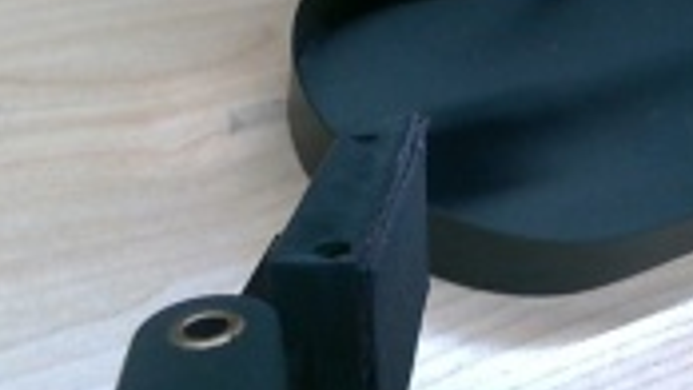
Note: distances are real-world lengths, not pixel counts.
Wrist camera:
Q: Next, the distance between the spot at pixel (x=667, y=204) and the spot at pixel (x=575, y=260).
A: 6.3 centimetres.
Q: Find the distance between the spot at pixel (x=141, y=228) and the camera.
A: 26.5 centimetres.
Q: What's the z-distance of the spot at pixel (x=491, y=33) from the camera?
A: 33.3 centimetres.
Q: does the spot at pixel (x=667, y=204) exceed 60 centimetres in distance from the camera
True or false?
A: False.
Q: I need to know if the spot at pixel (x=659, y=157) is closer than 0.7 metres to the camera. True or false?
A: True.
